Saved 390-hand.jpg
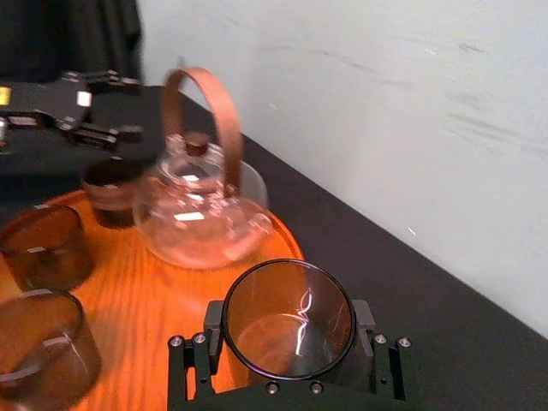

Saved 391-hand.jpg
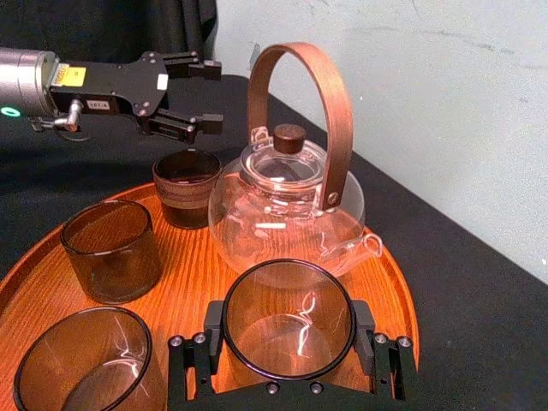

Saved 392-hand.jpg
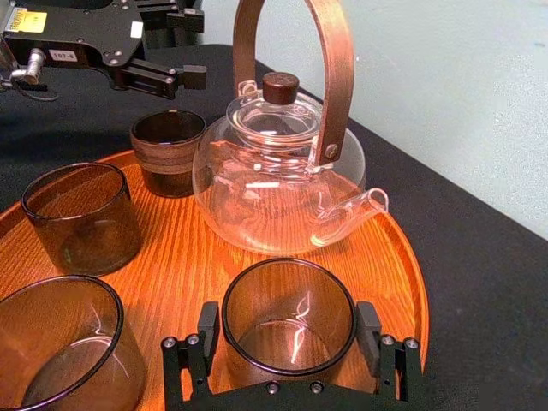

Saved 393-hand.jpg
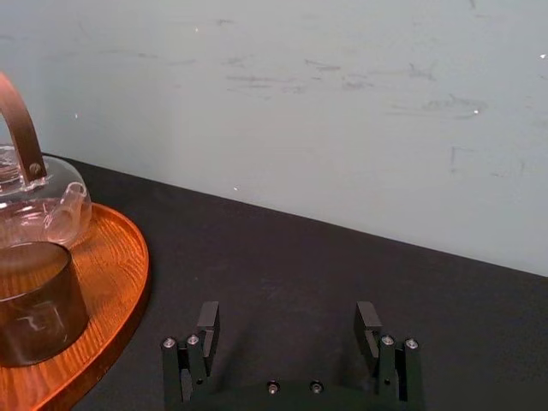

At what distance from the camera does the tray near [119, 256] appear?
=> About 33.9cm
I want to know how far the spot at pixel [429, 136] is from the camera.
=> About 34.1cm
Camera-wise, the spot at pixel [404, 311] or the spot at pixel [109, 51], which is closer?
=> The spot at pixel [404, 311]
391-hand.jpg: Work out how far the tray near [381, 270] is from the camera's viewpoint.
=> About 31.6cm
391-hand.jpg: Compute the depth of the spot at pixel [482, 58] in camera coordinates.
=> About 32.0cm
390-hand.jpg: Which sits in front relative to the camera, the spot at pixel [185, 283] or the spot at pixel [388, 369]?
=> The spot at pixel [388, 369]
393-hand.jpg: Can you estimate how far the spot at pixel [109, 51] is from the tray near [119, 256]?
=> About 29.5cm
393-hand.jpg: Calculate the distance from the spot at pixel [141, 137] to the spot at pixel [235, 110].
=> About 16.9cm
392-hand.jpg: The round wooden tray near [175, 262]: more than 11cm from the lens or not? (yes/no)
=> Yes
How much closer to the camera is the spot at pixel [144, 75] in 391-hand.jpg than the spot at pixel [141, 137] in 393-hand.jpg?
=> 17.7cm
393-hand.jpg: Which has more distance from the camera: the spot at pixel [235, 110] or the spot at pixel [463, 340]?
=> The spot at pixel [235, 110]
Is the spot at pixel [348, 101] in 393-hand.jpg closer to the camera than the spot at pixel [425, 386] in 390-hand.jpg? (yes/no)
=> No
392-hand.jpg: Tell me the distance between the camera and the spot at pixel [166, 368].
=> About 14.2cm
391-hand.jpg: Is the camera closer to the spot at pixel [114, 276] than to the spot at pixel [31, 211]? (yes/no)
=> Yes
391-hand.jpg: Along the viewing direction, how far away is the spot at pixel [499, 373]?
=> About 24.1cm
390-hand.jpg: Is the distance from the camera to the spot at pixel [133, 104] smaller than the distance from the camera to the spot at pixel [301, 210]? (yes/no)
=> No
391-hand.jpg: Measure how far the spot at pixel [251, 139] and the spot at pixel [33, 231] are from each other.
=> About 24.5cm
